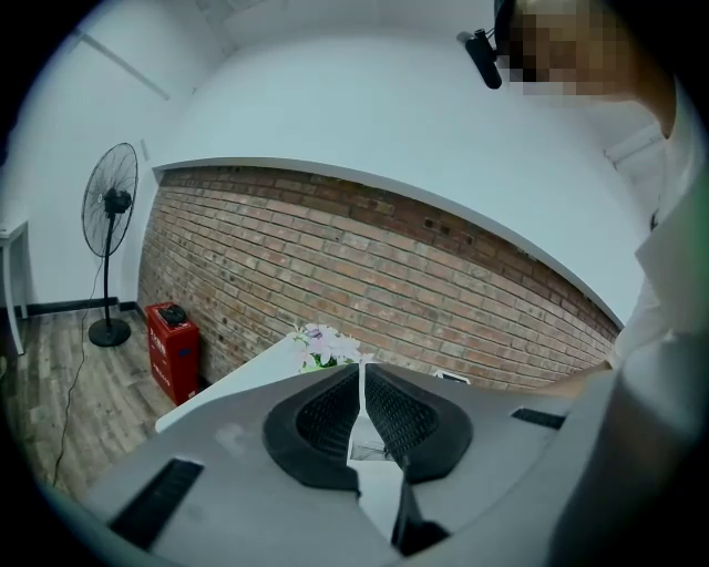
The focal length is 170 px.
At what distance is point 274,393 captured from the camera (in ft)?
0.219

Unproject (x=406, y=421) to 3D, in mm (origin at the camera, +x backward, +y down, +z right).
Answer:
(-67, 68, 24)

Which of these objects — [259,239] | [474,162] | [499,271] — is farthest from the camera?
[259,239]

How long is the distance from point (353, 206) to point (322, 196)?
0.151 m

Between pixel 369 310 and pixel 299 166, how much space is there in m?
0.675

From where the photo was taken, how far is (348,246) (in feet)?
2.216

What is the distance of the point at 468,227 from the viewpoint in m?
0.615

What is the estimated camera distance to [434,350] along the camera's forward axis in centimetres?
64.2

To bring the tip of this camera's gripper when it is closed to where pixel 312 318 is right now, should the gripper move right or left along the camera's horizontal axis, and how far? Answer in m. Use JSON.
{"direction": "left", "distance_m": 0.196}

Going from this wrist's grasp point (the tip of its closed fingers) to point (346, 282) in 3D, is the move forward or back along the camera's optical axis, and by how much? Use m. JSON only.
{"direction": "forward", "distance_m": 0.569}

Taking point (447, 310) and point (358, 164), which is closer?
point (358, 164)

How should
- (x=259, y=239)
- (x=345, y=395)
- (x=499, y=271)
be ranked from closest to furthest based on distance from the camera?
(x=345, y=395), (x=499, y=271), (x=259, y=239)

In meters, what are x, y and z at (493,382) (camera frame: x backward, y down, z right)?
(-0.608, 0.486, 0.667)

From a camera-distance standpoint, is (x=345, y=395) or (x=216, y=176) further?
(x=216, y=176)

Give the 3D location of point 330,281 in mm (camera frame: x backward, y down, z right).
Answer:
(-687, -6, -108)

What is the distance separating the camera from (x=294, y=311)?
2.326 feet

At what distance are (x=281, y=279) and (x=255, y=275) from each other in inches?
6.03

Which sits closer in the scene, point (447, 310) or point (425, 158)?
point (425, 158)

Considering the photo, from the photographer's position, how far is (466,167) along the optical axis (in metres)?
0.474

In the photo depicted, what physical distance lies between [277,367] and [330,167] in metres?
0.711

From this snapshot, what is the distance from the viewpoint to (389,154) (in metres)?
0.506

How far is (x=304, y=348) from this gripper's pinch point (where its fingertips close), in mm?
304

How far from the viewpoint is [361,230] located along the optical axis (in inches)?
26.29

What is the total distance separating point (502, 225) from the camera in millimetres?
472

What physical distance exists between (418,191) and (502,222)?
1.082 ft

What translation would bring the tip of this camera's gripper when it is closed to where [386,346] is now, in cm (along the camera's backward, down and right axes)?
(-55.6, 20.8, 11.4)

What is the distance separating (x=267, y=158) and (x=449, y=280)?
3.053 feet
